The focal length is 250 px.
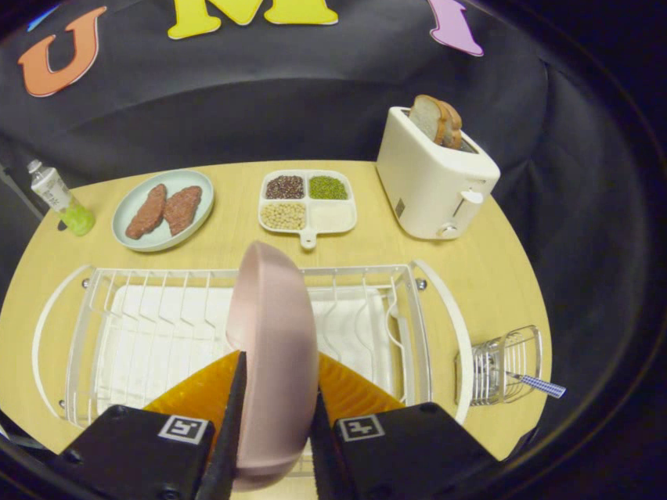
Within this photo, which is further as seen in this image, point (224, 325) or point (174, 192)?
point (174, 192)

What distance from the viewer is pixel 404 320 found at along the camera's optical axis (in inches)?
12.53

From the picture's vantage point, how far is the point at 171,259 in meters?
0.335

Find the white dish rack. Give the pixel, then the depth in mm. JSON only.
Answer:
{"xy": [184, 327], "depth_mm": 266}

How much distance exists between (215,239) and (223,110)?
33.3cm

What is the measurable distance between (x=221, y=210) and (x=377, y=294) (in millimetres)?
307

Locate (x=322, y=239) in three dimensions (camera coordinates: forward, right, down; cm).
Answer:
(39.6, -1.6, -1.8)

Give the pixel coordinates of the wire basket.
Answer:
(506, 366)

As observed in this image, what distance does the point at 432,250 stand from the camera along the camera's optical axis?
419mm

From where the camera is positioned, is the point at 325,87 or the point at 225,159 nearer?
the point at 325,87

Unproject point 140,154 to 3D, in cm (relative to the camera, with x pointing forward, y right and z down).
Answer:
(44.2, -45.5, -28.4)

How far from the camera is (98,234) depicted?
0.343 m

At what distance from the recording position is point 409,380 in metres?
0.249

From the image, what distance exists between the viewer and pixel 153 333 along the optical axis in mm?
250

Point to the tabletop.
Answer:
(494, 280)

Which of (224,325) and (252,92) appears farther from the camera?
(252,92)

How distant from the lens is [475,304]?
1.210 ft

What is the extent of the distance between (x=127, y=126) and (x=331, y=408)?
67.4 centimetres

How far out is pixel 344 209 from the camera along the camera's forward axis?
1.429 feet

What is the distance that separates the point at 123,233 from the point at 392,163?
51.5 cm
